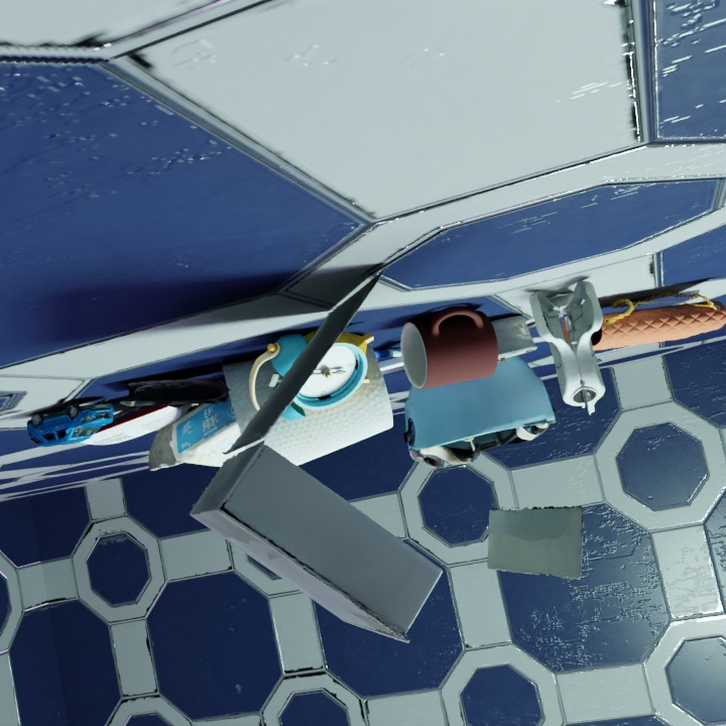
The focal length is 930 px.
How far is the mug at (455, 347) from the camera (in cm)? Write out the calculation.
Endpoints: (401, 347), (498, 347)
Actual size ~ 10.3 cm
Size in the image = 498 - 401 = 97 px
Depth = focal length * actual size / size in the image = 930 * 10.3 / 97 = 98.8 cm
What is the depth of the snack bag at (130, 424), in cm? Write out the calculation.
Endpoints: (83, 442), (187, 406)
Actual size ~ 14.2 cm
Size in the image = sqrt((187 - 83)**2 + (442 - 406)**2) = 110 px
Depth = focal length * actual size / size in the image = 930 * 14.2 / 110 = 120.1 cm
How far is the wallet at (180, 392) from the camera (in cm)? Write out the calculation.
Endpoints: (120, 400), (228, 396)
Actual size ~ 11.9 cm
Size in the image = sqrt((228 - 120)**2 + (400 - 396)**2) = 108 px
Depth = focal length * actual size / size in the image = 930 * 11.9 / 108 = 102.5 cm
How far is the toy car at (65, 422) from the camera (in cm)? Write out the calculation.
Endpoints: (26, 429), (115, 414)
Actual size ~ 10.6 cm
Size in the image = sqrt((115 - 26)**2 + (429 - 414)**2) = 90 px
Depth = focal length * actual size / size in the image = 930 * 10.6 / 90 = 109.5 cm
